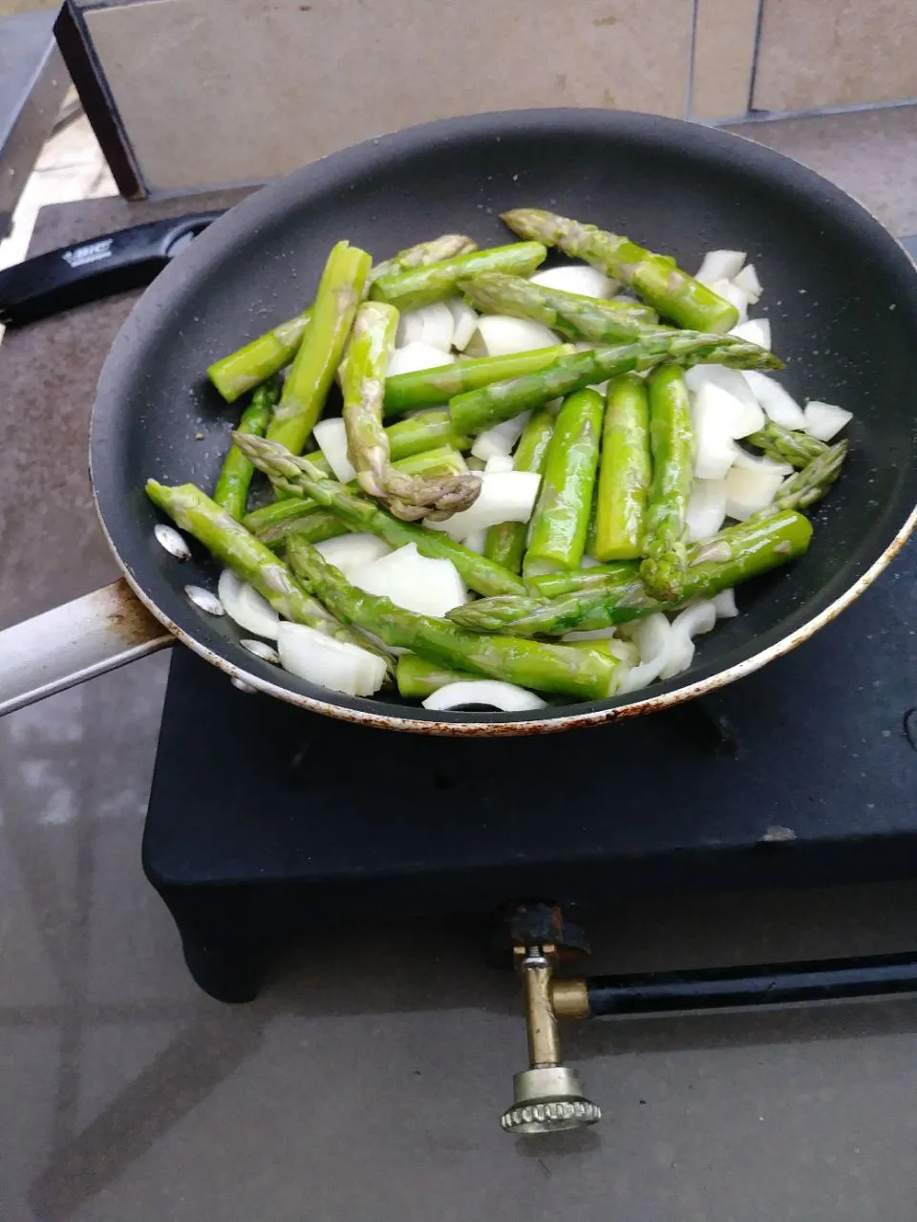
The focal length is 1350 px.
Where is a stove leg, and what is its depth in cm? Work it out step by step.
Location: (220, 940)
Opposite edges: (196, 889), (250, 999)
Apparent size = sqrt((250 - 196)^2 + (999 - 889)^2) = 123 px
Real size: about 4.3 cm
Distance = focal length * real size / apparent size = 1350 * 4.3 / 123 = 47.2 cm
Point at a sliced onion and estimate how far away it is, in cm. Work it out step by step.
Location: (483, 696)
Opposite edges: (429, 696), (546, 700)
Apparent size = sqrt((546 - 429)^2 + (700 - 696)^2) = 117 px
Real size: about 3.8 cm
Distance = focal length * real size / apparent size = 1350 * 3.8 / 117 = 43.8 cm
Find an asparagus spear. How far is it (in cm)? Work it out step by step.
Location: (632, 592)
Opposite edges: (455, 622), (811, 534)
Apparent size = sqrt((811 - 455)^2 + (622 - 534)^2) = 367 px
Real size: about 12.1 cm
Distance = focal length * real size / apparent size = 1350 * 12.1 / 367 = 44.5 cm
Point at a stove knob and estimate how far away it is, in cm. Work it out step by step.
Location: (548, 1103)
Opposite edges: (505, 1109), (595, 1104)
Apparent size = sqrt((595 - 505)^2 + (1109 - 1104)^2) = 90 px
Real size: about 2.8 cm
Distance = focal length * real size / apparent size = 1350 * 2.8 / 90 = 42.0 cm
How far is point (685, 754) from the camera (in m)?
0.453
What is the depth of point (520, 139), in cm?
56.4
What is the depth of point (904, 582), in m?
0.479
